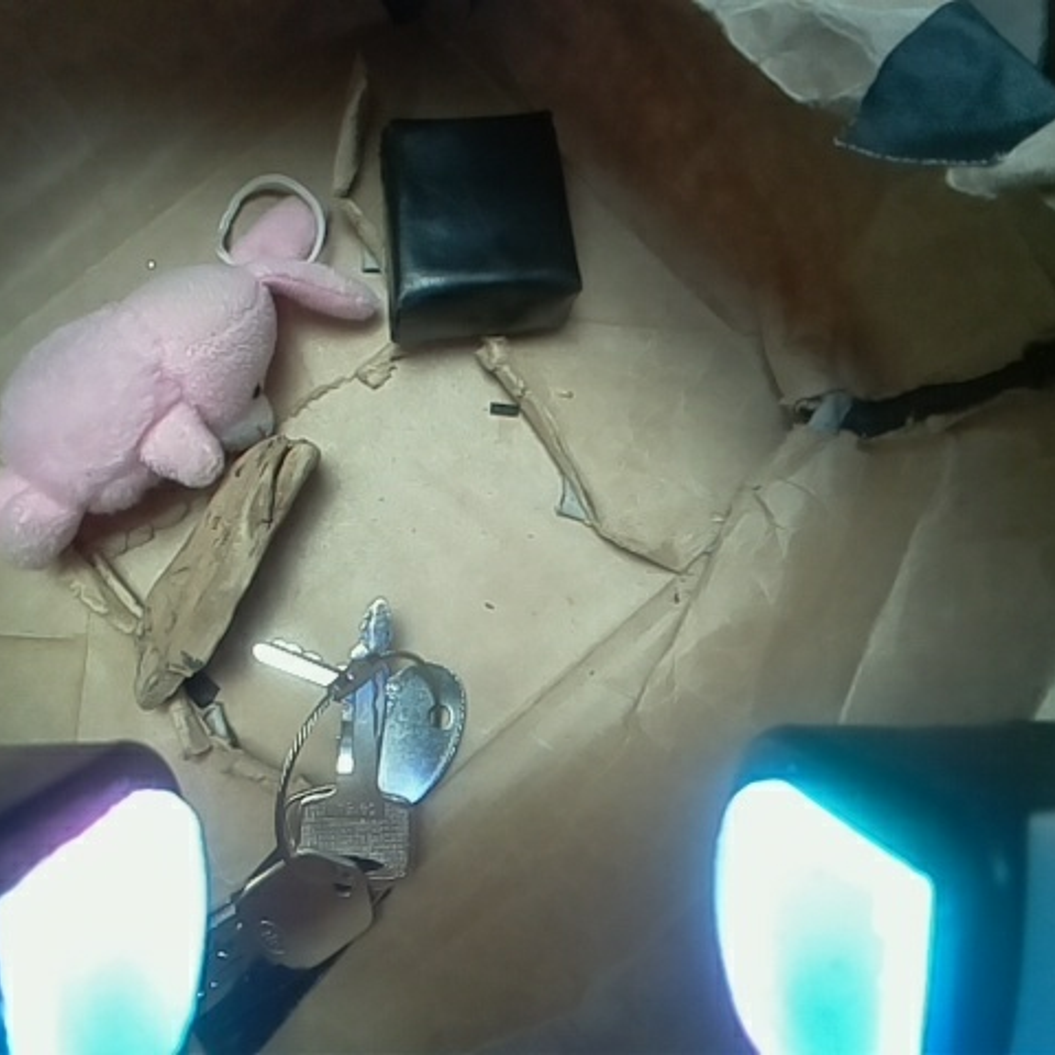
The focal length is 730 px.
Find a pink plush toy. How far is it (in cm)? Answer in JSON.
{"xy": [141, 394], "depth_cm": 14.4}
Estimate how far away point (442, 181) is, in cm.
16.2
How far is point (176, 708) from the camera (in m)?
0.16
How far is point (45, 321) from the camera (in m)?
0.17
